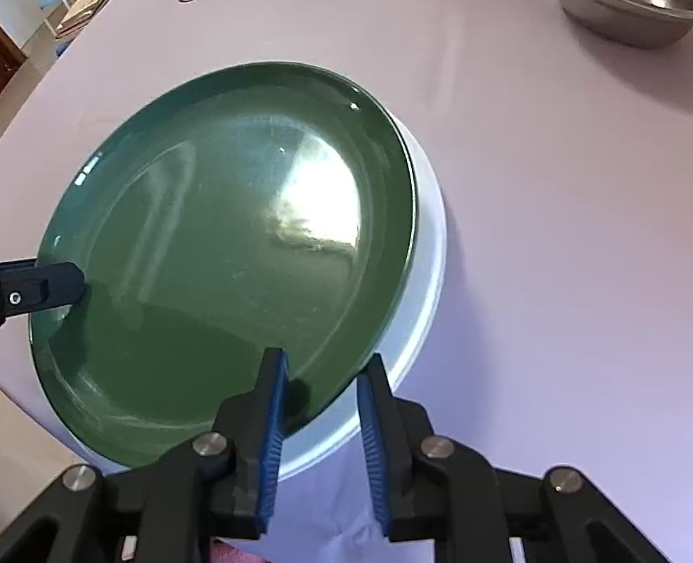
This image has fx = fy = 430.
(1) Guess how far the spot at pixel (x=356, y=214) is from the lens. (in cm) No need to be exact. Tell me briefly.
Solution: The spot at pixel (x=356, y=214) sits about 15 cm away.
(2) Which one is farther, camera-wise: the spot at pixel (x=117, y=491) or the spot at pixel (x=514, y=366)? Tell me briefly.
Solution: It's the spot at pixel (x=514, y=366).
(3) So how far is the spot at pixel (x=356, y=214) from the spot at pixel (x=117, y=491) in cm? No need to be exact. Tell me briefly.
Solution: I'd say 12 cm.
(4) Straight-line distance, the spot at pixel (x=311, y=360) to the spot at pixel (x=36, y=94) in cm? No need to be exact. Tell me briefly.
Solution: Around 48 cm, point to point.
